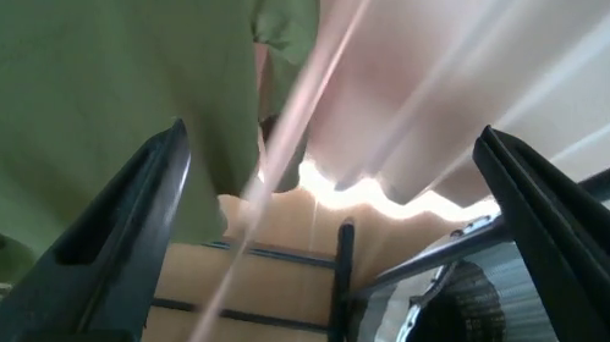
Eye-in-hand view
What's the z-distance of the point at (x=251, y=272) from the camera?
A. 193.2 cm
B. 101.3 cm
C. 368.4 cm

B

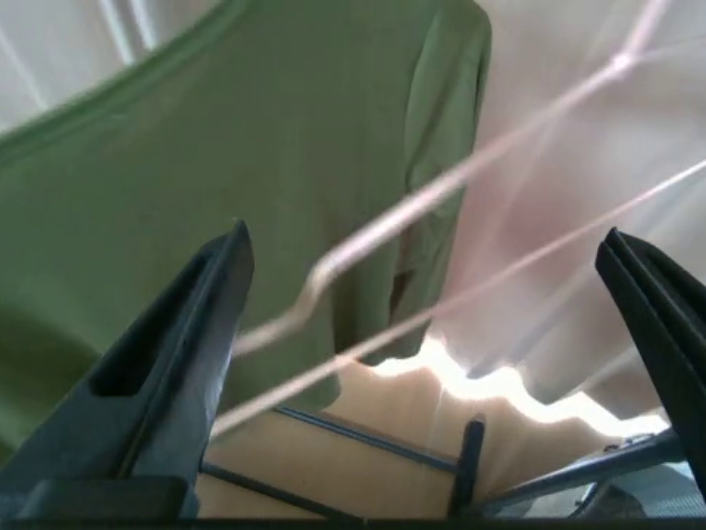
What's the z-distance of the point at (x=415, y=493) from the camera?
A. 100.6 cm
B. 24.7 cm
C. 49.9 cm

A

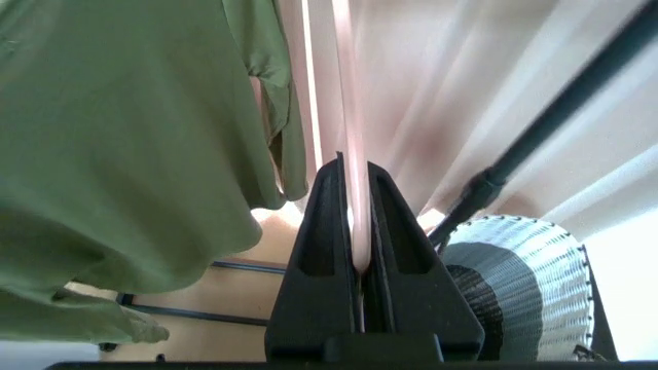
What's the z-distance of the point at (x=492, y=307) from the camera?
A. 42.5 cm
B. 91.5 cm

B

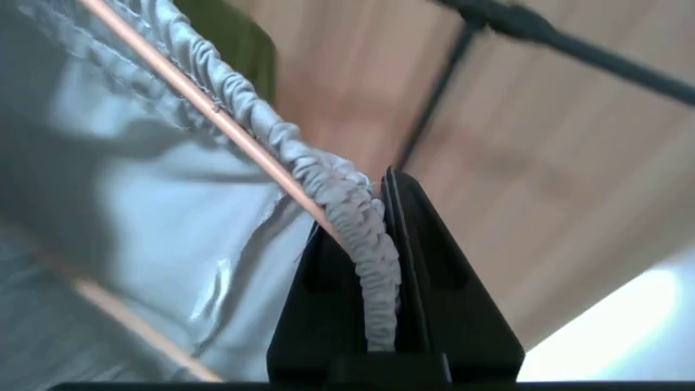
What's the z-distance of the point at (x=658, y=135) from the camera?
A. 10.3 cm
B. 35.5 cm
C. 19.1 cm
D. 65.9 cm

D

